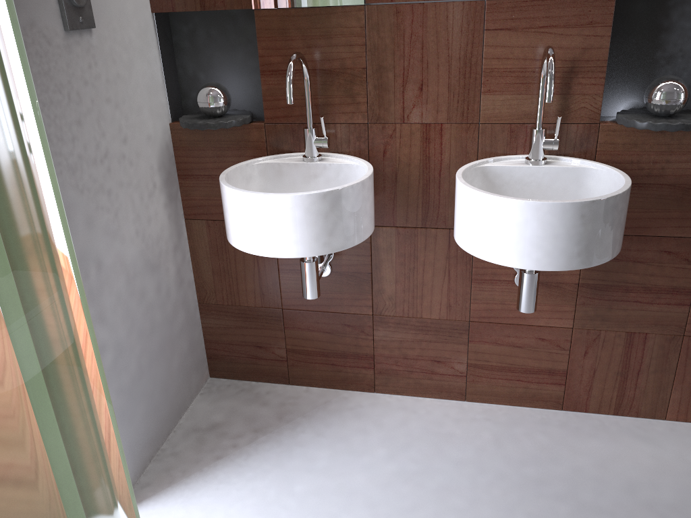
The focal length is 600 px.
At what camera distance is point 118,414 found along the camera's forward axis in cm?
167

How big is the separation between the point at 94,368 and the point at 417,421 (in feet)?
5.79

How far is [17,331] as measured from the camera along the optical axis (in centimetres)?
26

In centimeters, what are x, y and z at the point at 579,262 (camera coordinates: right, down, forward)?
(53, 1, 136)

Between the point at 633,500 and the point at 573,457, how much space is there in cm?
20

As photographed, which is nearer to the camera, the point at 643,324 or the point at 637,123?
the point at 637,123

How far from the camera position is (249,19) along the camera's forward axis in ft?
5.90

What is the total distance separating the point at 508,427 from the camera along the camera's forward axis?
6.33 ft

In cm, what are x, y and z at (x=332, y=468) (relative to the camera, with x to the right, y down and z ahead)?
(-4, 63, 180)

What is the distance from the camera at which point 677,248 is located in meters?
1.70

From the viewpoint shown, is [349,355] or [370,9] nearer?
[370,9]

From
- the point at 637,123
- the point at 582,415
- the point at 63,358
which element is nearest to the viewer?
the point at 63,358

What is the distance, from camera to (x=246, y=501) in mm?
1694

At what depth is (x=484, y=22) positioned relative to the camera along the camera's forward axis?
5.14 ft

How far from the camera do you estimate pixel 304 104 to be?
1.75m

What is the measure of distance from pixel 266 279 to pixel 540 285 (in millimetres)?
887

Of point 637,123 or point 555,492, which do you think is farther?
point 555,492

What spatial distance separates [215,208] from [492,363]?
1.04 m

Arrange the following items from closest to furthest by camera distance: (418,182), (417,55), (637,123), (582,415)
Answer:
1. (637,123)
2. (417,55)
3. (418,182)
4. (582,415)

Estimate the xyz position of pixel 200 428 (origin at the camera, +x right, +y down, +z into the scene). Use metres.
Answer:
(-0.48, 0.56, 1.99)

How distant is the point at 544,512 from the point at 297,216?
1037 millimetres

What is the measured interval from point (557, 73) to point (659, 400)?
1.09m

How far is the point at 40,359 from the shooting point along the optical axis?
0.28m
